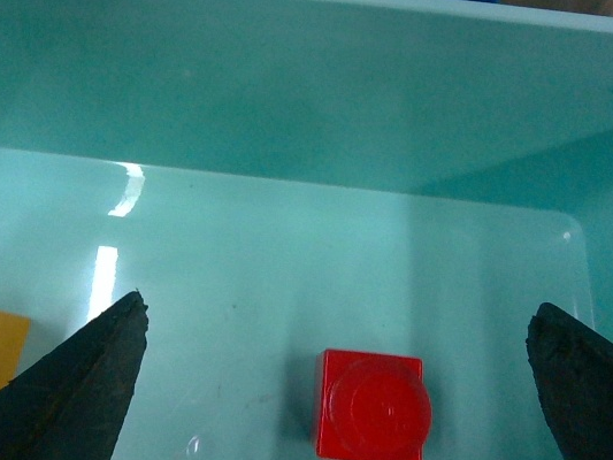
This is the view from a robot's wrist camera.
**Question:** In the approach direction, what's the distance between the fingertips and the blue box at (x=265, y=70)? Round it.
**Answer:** 0.07 metres

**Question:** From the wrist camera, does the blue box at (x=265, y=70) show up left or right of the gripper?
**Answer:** Left

